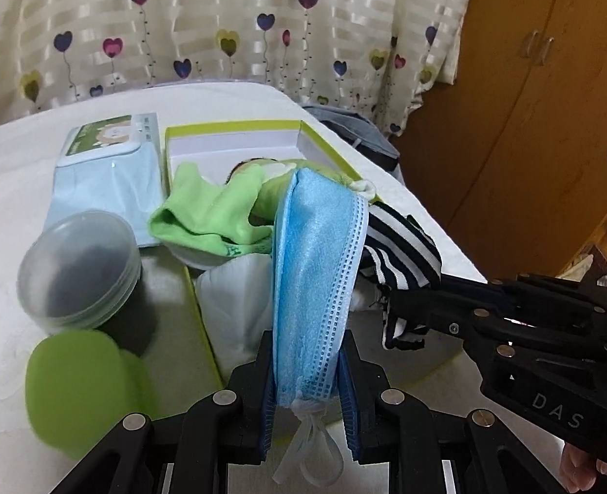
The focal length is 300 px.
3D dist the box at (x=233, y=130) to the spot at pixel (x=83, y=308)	24.0 cm
